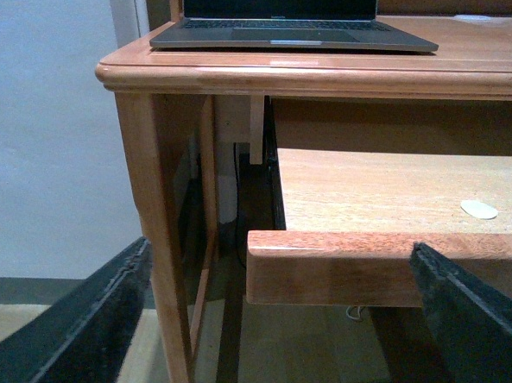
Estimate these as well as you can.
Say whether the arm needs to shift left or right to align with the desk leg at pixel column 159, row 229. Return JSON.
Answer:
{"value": "left"}
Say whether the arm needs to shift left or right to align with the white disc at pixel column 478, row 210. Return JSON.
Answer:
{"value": "right"}
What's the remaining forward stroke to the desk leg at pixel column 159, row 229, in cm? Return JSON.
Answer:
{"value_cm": 25.2}
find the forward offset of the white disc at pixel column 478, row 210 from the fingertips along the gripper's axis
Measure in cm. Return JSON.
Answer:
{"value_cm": 13.4}
